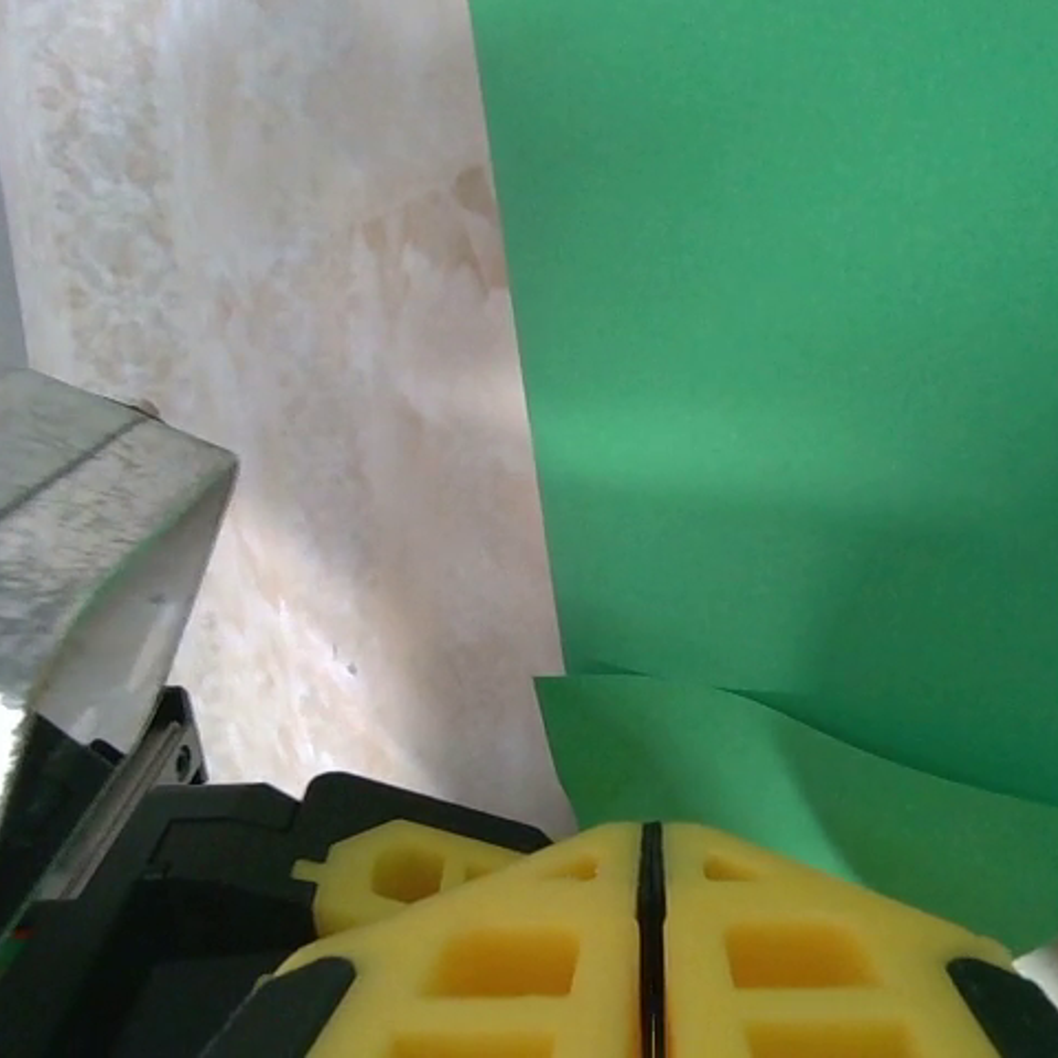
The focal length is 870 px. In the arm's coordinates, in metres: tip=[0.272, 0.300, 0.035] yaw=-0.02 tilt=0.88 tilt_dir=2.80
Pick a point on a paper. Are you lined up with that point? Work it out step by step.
Paper: pixel (893, 373)
Spot straight below the gripper: (794, 796)
Gap right in the picture ≈ 0.010 m
Gap up in the picture ≈ 0.052 m
Picture right, in the arm's axes = (cos(yaw), sin(yaw)) = (cos(-0.02), sin(-0.02)) = (1.000, -0.020)
Picture up, in the arm's axes = (-sin(yaw), cos(yaw)) = (0.020, 1.000)
Move = gap right × picture right + gap up × picture up = 0.010 × (1.000, -0.020) + 0.052 × (0.020, 1.000) = (0.011, 0.052) m
Goal = tip + move = (0.272, 0.300) + (0.011, 0.052) = (0.283, 0.352) m
Length of the move = √(0.011² + 0.052²) = 0.053 m
Lined up (within 0.02 m)? 0.053 ≥ 0.02, so no
